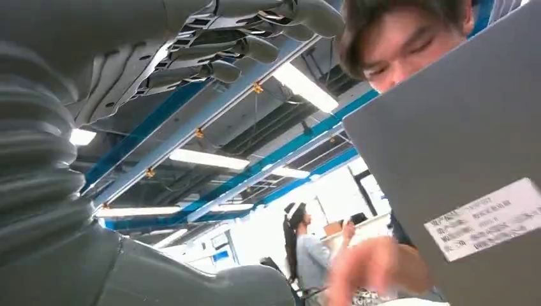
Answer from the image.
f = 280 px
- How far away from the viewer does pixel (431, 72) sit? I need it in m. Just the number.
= 0.196
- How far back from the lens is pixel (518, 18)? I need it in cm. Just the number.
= 17.7
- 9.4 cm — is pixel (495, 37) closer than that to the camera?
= No.
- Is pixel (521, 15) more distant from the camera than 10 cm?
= Yes.
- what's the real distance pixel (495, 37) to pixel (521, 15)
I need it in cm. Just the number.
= 1.7
